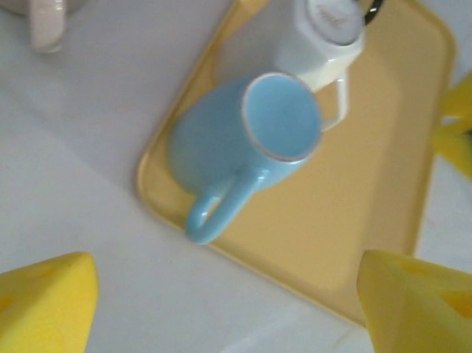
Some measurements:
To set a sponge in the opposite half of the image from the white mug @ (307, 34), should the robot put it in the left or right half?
Left.
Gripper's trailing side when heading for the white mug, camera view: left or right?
Left.
